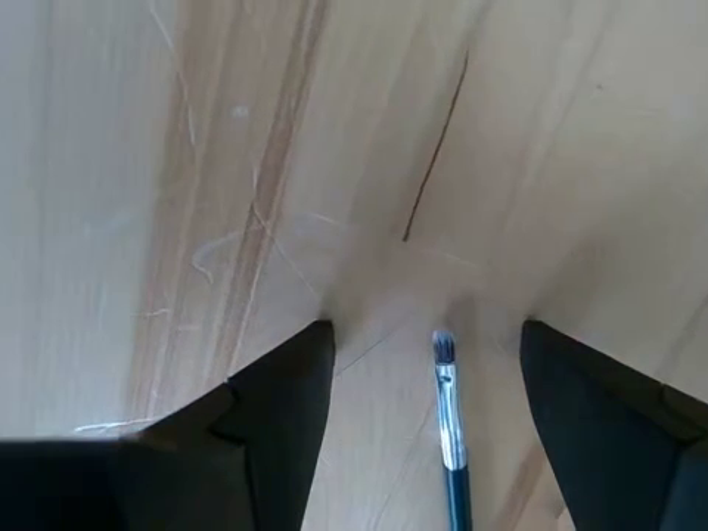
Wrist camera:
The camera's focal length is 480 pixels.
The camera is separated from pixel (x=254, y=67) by 7.7 cm.
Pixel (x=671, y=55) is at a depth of 7.1 cm.
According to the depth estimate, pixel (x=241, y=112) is 8.1 cm from the camera.
